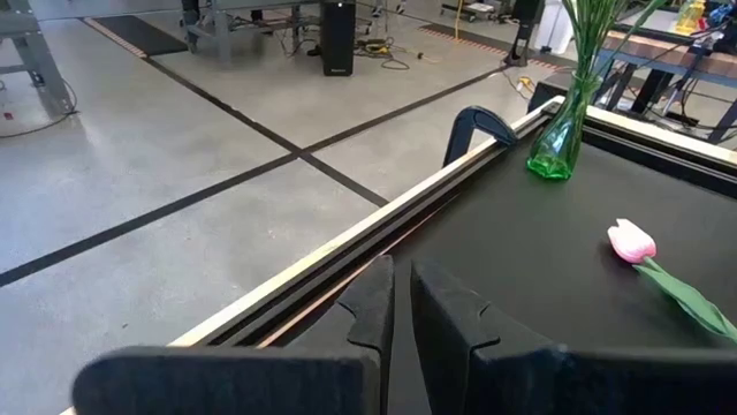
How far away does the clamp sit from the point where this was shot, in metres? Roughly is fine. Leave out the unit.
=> 0.5
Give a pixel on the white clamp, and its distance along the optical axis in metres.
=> white clamp not found
